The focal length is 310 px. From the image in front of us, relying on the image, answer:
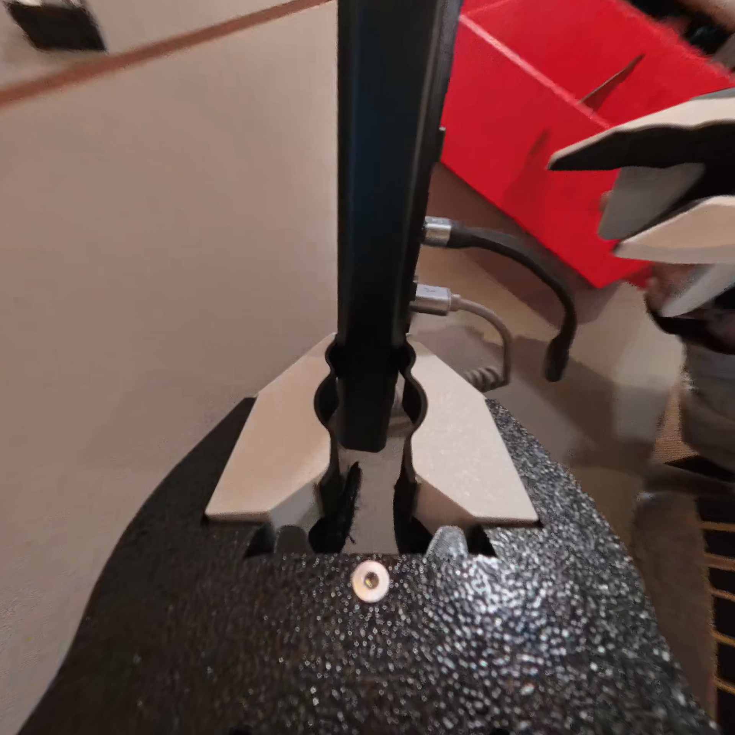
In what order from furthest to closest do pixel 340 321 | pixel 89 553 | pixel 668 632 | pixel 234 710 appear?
1. pixel 668 632
2. pixel 89 553
3. pixel 340 321
4. pixel 234 710

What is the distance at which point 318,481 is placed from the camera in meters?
0.070

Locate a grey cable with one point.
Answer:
(489, 315)

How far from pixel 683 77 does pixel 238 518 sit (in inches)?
20.53

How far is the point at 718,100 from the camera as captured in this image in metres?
0.133

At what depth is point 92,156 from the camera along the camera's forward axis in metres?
0.247

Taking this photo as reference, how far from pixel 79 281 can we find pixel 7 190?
0.312 ft

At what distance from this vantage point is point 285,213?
0.264 meters

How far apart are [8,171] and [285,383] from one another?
309mm

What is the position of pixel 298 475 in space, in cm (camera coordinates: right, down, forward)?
(-1.6, 2.5, 7.1)

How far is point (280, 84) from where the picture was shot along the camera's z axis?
1.064ft

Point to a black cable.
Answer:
(529, 258)

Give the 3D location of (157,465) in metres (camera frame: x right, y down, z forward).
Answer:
(-0.121, 0.057, 0.178)

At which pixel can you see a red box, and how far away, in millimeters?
[557,119], 231 millimeters

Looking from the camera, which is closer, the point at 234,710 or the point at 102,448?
the point at 234,710

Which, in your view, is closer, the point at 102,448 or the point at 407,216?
the point at 407,216

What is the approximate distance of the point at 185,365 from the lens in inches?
7.95

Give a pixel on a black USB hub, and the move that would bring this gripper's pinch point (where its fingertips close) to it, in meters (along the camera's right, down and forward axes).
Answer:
(381, 199), offset (0.003, -0.028, -0.075)

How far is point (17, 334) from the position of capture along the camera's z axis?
189mm

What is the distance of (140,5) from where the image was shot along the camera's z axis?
0.326 metres

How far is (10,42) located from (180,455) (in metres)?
0.407
